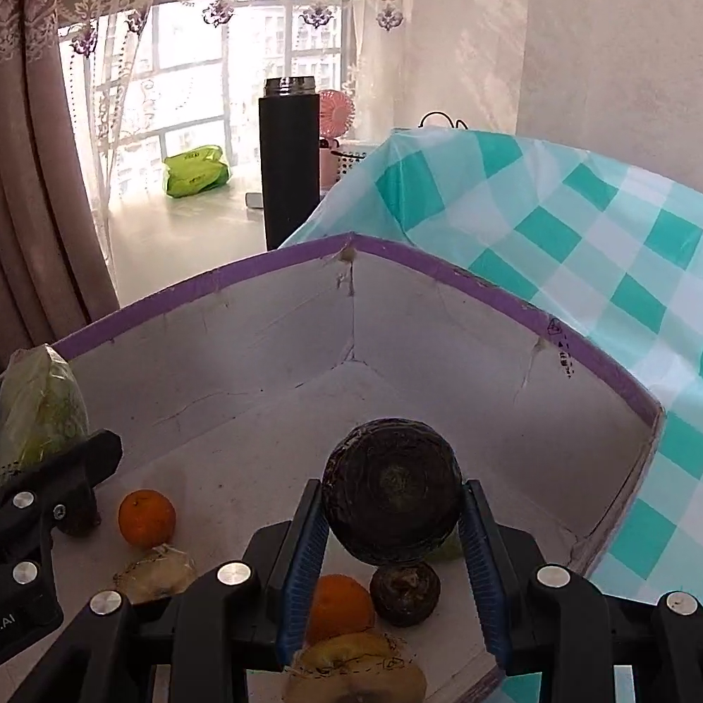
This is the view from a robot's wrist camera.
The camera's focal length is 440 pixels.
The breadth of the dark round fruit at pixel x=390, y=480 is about four centimetres.
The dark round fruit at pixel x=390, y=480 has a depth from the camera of twelve centimetres.
